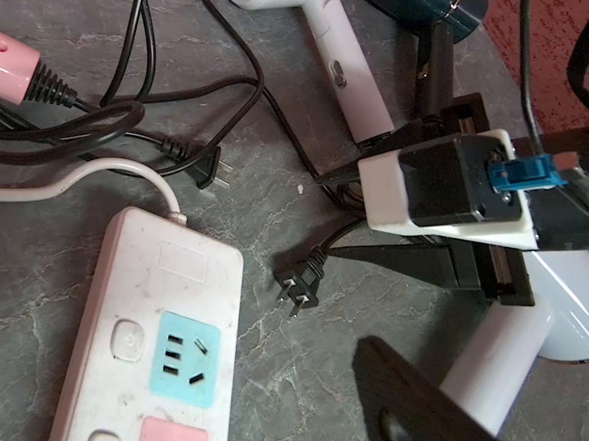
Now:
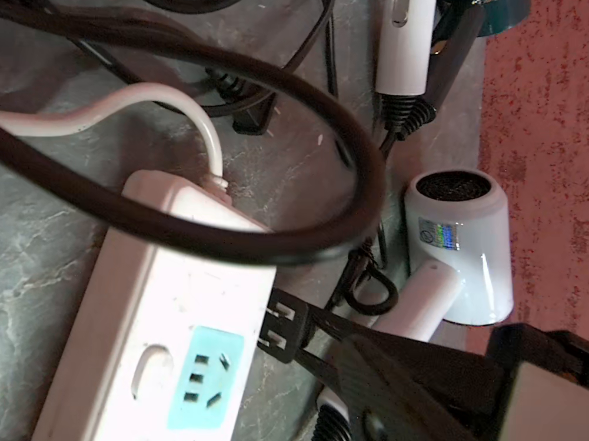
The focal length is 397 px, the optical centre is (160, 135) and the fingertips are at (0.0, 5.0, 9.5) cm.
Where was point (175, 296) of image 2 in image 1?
[137, 283]
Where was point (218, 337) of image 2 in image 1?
[189, 324]
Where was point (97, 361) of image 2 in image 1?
[85, 332]
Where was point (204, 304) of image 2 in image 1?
[167, 293]
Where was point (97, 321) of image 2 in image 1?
[87, 312]
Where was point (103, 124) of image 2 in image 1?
[84, 192]
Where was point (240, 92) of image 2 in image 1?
[185, 155]
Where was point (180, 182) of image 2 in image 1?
[129, 207]
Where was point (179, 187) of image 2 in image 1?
[128, 210]
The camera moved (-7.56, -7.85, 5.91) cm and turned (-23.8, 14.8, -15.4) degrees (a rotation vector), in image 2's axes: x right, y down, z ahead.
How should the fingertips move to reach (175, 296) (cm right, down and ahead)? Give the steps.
In image 1: (137, 283)
Lens distortion: small
With the camera's turn undone = (137, 283) rotated by (23.8, -14.8, 15.4) degrees = (17, 91)
Disparity in y = 91 − 296 = -205 px
Pixels from centre = 91 − 135 = -44 px
Depth = (focal length × move down − pixels from centre × move ahead) ÷ disparity = (397 × (-7.85) − (-44) × 5.91) ÷ (-205) = (-3116.45 − (-260.04)) ÷ (-205) = -2856.41 ÷ (-205) = 13.9 cm
Right of the camera ≈ 0.5 cm
Down from the camera ≈ 5.3 cm
Offset = (right, down, depth) − fingertips = (0.5, 5.3, 13.9) − (0.0, 5.0, 9.5) = (0.5, 0.3, 4.4) cm
Between the fingers? no
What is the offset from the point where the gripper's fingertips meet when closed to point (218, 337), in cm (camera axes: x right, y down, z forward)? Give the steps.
In image 1: (189, 324)
Lens distortion: small
With the camera's turn undone = (189, 324) rotated by (23.8, -14.8, 15.4) degrees = (61, 137)
Disparity in y = 137 − 337 = -200 px
Pixels from centre = 137 − 135 = 2 px
Depth = (focal length × move down − pixels from centre × move ahead) ÷ disparity = (397 × (-7.85) − 2 × 5.91) ÷ (-200) = (-3116.45 − 11.82) ÷ (-200) = -3128.27 ÷ (-200) = 15.6 cm
Right of the camera ≈ 2.3 cm
Down from the camera ≈ 7.5 cm
Offset = (right, down, depth) − fingertips = (2.3, 7.5, 15.6) − (0.0, 5.0, 9.5) = (2.3, 2.5, 6.1) cm
Between the fingers? no
